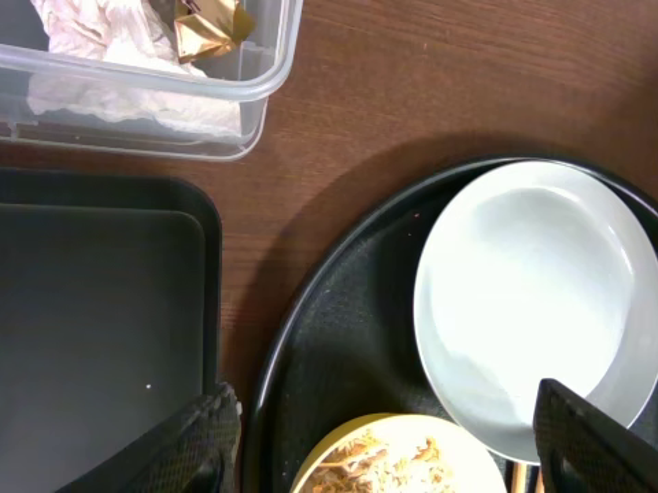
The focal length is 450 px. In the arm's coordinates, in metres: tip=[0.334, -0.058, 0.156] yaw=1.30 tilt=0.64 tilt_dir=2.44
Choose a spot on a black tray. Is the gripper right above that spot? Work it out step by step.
Black tray: at (342, 374)
Going straight down, the gripper lands at: (301, 337)
Offset right in the image ~ 0.025 m
Offset up in the image ~ -0.021 m
Image right, in the arm's axes = (cos(yaw), sin(yaw)) = (cos(1.30), sin(1.30)) = (0.267, 0.964)
Image up, in the arm's axes = (-sin(yaw), cos(yaw)) = (-0.964, 0.267)
Move = offset right * image right + offset up * image up = 0.025 * (0.267, 0.964) + (-0.021) * (-0.964, 0.267) = (0.027, 0.018) m
Goal = tip + move = (0.334, -0.058) + (0.027, 0.018) = (0.361, -0.040) m
Length of the move = sqrt(0.027**2 + 0.018**2) = 0.032 m
Lined up (within 0.02 m)? 0.032 >= 0.02, so no
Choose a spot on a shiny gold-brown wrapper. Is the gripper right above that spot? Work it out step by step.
Shiny gold-brown wrapper: at (214, 22)
Going straight down, the gripper lands at: (301, 337)
Offset right in the image ~ -0.053 m
Offset up in the image ~ 0.161 m
Image right, in the arm's axes = (cos(yaw), sin(yaw)) = (cos(1.30), sin(1.30)) = (0.267, 0.964)
Image up, in the arm's axes = (-sin(yaw), cos(yaw)) = (-0.964, 0.267)
Move = offset right * image right + offset up * image up = -0.053 * (0.267, 0.964) + 0.161 * (-0.964, 0.267) = (-0.169, -0.008) m
Goal = tip + move = (0.334, -0.058) + (-0.169, -0.008) = (0.165, -0.066) m
Length of the move = sqrt((-0.169)**2 + (-0.008)**2) = 0.169 m
Lined up (within 0.02 m)? 0.169 >= 0.02, so no
